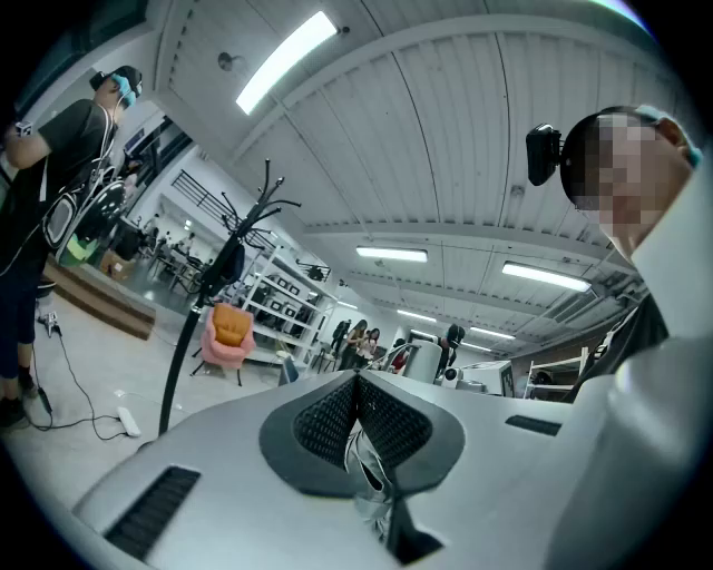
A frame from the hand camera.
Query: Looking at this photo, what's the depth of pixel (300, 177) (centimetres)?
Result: 213.1cm
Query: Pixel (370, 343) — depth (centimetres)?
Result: 341.0cm
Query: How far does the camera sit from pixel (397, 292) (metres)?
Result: 4.466m
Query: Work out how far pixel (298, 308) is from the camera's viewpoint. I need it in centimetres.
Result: 334.9cm
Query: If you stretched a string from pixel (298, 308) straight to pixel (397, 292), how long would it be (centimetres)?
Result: 258.4cm
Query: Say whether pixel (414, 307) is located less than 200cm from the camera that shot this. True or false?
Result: false
